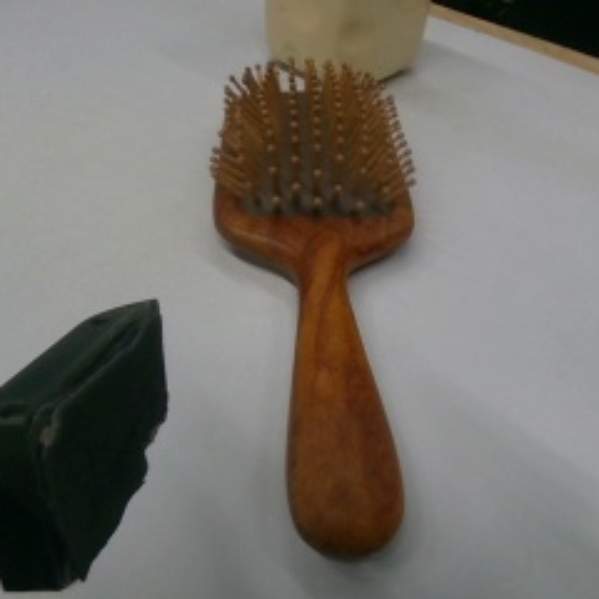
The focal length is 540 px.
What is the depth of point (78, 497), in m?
0.065
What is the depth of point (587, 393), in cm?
18.6
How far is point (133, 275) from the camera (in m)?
0.207
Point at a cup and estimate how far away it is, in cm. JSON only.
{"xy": [348, 31], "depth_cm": 30.5}
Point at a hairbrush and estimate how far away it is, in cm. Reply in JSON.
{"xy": [330, 310], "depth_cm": 18.0}
